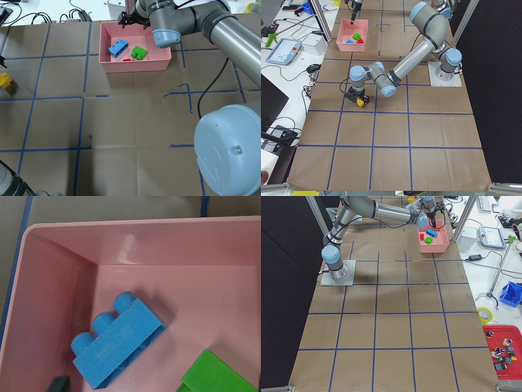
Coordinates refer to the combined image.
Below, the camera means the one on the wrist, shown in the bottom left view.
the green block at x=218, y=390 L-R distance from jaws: right: 5.7 cm
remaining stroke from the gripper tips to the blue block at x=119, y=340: 14.8 cm
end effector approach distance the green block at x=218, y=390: 10.7 cm
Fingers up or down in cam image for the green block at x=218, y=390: down
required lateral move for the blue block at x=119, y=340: left
